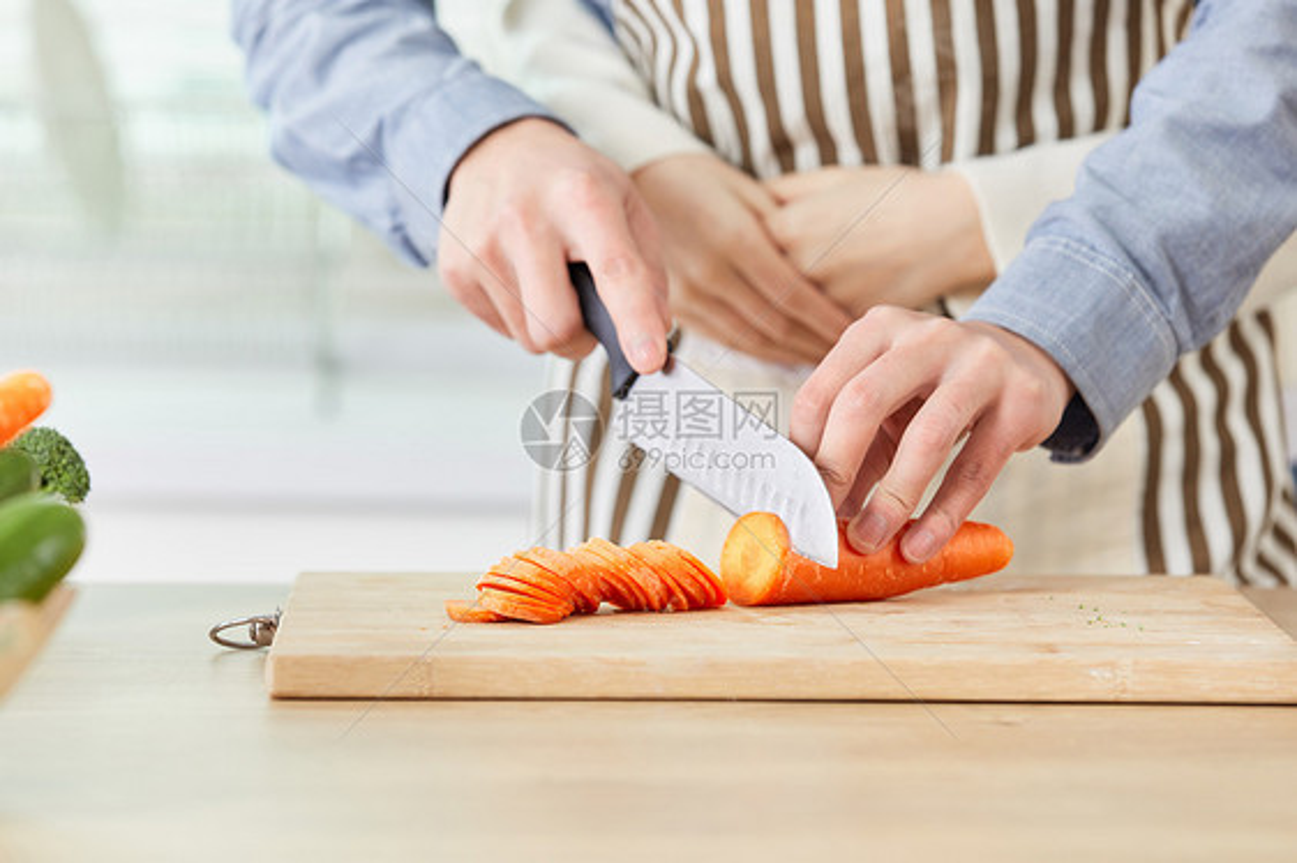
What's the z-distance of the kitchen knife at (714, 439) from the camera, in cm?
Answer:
99.1 cm.
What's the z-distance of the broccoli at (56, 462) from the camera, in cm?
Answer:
89.3 cm.
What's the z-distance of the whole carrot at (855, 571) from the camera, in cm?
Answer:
98.5 cm.
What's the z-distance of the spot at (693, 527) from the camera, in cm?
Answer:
120.4 cm.
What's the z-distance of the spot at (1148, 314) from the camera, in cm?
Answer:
100.2 cm.
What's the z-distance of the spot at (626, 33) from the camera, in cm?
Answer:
121.9 cm.
